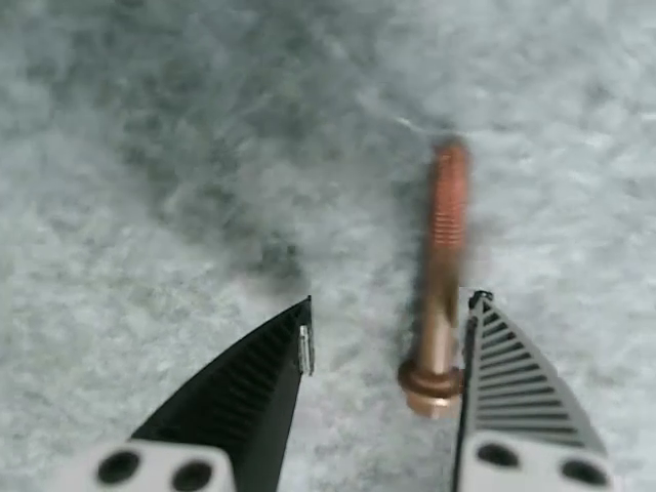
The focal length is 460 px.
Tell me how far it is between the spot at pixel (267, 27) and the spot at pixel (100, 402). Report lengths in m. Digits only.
0.114
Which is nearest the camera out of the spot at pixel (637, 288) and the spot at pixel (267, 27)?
spot at pixel (267, 27)
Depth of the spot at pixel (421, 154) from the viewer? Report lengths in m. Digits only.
0.118
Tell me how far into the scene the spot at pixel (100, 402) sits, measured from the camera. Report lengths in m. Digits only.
0.136
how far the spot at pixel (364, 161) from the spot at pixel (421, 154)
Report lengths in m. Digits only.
0.015
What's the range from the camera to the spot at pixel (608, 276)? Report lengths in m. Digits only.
0.134
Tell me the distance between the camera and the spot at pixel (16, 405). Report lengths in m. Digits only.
0.135
